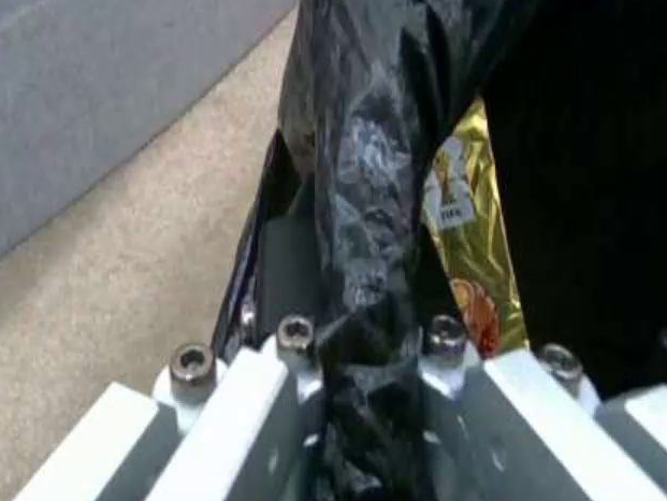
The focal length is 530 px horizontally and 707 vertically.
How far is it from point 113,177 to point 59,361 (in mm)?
162

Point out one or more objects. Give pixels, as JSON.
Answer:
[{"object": "bag", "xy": [375, 145]}]

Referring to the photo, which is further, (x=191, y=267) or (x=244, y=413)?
(x=191, y=267)

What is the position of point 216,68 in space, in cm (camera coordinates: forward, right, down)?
(59.7, -13.7, -16.0)

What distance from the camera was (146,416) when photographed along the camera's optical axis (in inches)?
3.17

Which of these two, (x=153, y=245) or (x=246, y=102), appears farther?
(x=246, y=102)

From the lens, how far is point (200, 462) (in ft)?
0.24

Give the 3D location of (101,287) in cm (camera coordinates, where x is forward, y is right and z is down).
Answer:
(47.5, -21.6, 2.6)

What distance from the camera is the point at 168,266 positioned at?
49.3 centimetres

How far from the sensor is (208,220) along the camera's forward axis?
523 millimetres

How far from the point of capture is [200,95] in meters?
0.59

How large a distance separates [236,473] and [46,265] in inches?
18.98

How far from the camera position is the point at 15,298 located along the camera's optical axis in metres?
0.46

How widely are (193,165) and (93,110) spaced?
11.3 centimetres

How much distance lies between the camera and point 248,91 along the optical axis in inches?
24.18

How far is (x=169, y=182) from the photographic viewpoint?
0.54m

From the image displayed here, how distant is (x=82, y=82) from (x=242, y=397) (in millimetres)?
446

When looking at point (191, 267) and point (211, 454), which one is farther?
point (191, 267)
